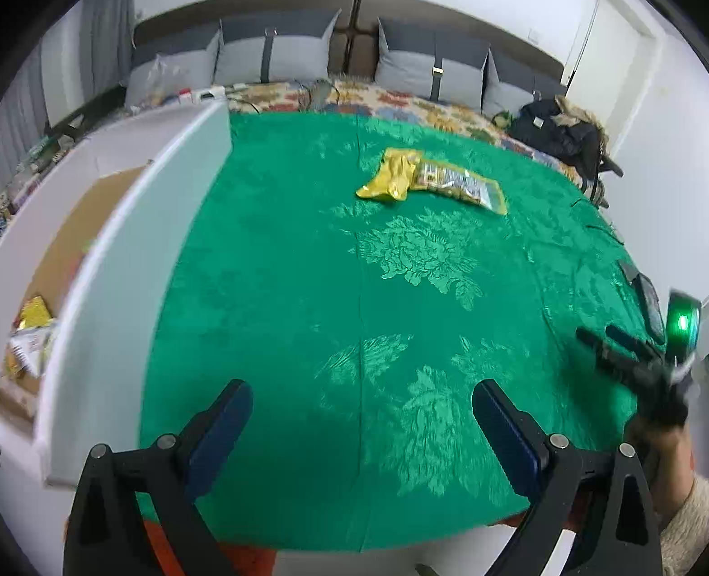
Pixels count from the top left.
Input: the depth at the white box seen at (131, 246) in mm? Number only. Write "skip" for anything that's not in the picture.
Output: 165
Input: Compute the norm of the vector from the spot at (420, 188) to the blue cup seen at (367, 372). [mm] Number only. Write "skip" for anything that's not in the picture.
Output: skip
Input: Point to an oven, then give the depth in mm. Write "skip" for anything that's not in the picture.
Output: skip
